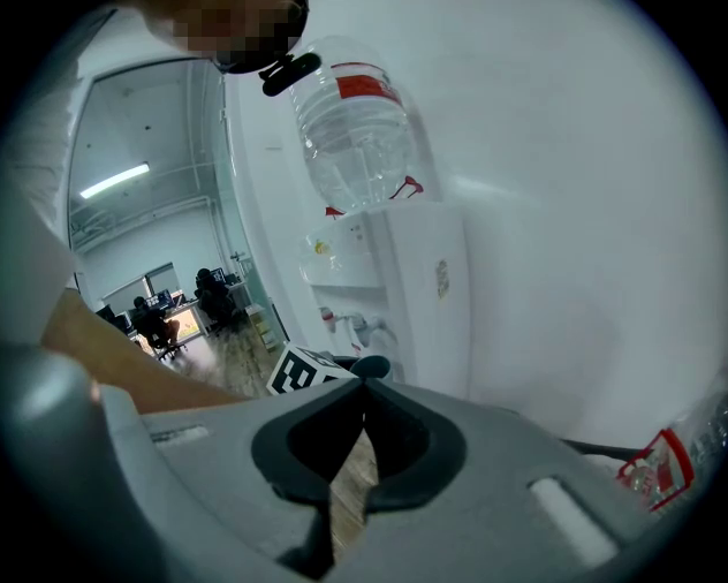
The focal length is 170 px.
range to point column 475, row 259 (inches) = 15
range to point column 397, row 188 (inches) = 12
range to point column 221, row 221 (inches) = 118
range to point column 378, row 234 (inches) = 8
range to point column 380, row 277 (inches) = 9
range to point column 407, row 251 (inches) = 8
